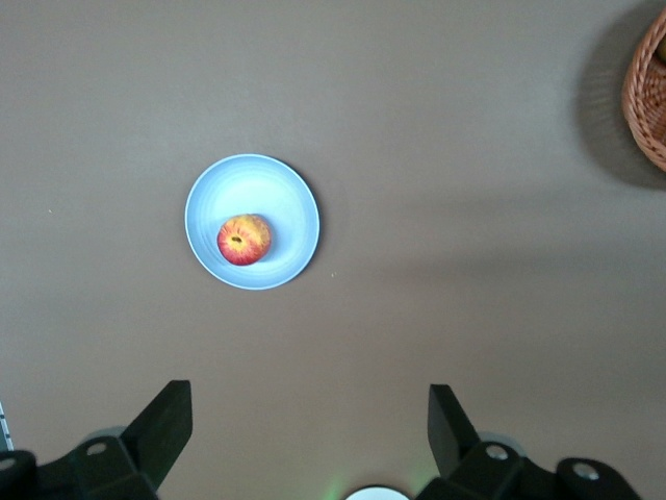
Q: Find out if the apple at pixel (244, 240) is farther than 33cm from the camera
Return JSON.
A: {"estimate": true}
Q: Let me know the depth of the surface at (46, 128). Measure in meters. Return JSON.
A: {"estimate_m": 0.604}
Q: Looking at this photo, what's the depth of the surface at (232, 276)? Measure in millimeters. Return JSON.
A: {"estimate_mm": 620}
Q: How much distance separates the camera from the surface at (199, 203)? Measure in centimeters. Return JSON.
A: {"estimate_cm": 60.3}
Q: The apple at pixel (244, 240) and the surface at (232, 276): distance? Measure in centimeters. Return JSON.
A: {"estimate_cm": 8.9}
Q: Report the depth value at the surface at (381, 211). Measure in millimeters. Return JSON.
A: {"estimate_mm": 602}
